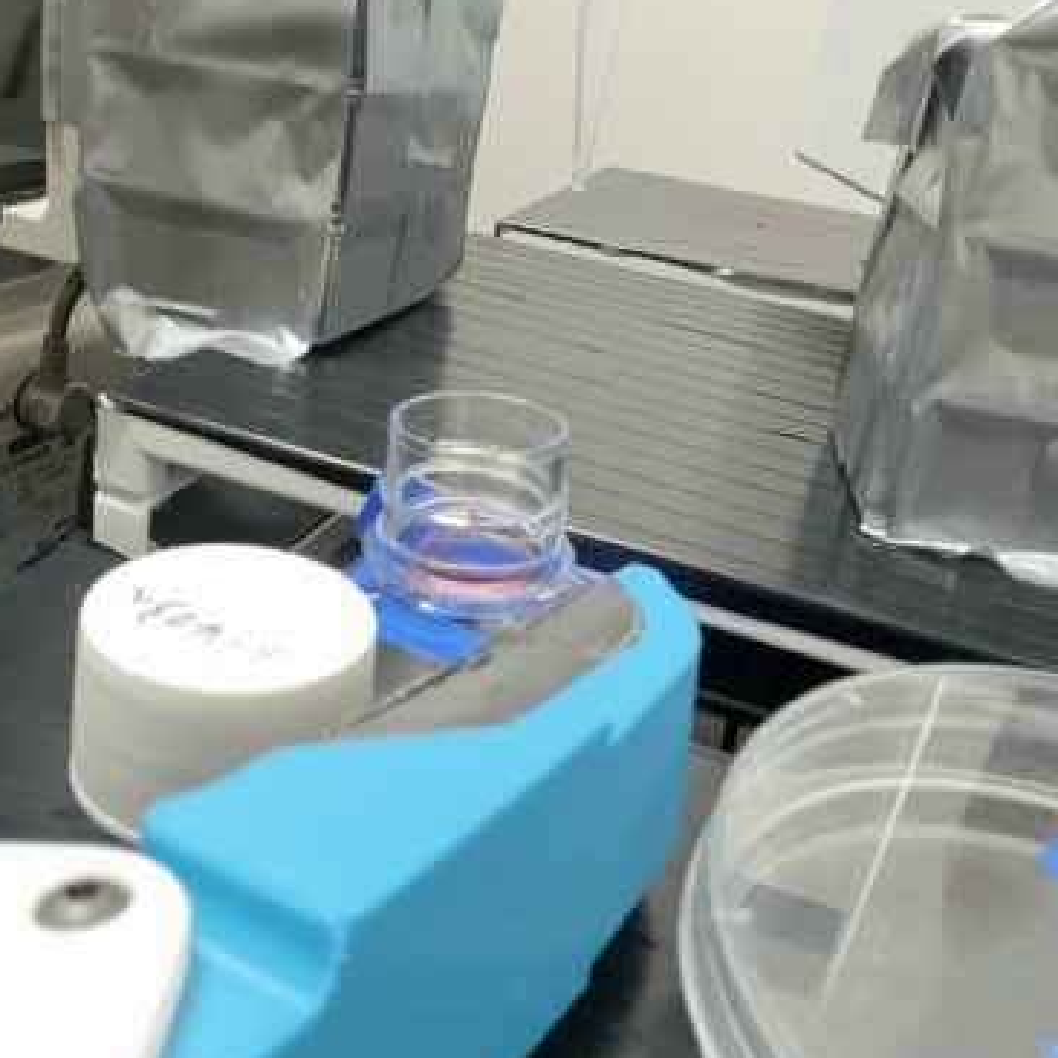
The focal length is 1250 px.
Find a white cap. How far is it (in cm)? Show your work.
Location: (224, 680)
Opposite edges: (69, 728), (353, 584)
Apparent size = sqrt((353 - 69)^2 + (728 - 584)^2) = 318 px
Real size ≈ 4.1 cm
Depth = focal length * real size / apparent size = 1250 * 4.1 / 318 = 16.1 cm
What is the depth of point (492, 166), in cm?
119.3
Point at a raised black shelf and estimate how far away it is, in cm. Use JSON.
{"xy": [669, 432], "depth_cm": 34.2}
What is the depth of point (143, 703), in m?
0.153
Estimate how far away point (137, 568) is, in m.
0.173
